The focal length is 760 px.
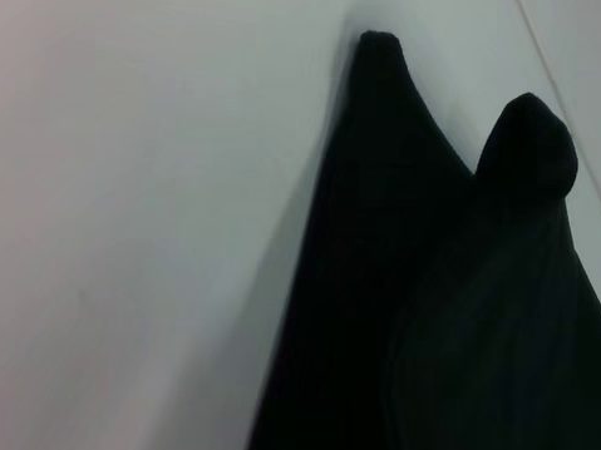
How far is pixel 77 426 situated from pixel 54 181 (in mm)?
48

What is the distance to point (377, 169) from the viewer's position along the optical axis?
0.236 metres

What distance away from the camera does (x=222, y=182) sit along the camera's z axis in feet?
0.620

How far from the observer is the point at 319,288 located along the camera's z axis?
0.693 ft

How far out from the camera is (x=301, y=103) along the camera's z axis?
0.714 ft

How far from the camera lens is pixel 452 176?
0.270m

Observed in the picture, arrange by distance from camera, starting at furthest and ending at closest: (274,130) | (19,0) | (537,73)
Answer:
(537,73) > (274,130) > (19,0)

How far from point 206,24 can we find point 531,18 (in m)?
0.236

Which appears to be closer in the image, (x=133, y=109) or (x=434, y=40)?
(x=133, y=109)

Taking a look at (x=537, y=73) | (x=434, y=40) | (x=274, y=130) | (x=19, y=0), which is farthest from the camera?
(x=537, y=73)

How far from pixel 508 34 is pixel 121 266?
251mm

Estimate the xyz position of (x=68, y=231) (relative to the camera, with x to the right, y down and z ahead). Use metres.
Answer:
(-0.045, 0.001, 0.152)

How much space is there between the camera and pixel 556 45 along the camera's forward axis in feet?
1.317

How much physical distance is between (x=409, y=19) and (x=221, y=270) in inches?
5.36

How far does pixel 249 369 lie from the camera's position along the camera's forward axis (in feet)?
0.627

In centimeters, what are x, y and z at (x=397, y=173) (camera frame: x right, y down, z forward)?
(3.1, -1.6, 24.3)

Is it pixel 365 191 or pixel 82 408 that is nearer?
pixel 82 408

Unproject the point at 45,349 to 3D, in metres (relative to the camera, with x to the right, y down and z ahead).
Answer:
(-0.048, 0.023, 0.146)

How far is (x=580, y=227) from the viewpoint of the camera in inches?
16.12

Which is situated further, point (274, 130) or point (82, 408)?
point (274, 130)

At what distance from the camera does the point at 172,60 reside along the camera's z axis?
0.178 m

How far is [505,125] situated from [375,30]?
5.7 cm
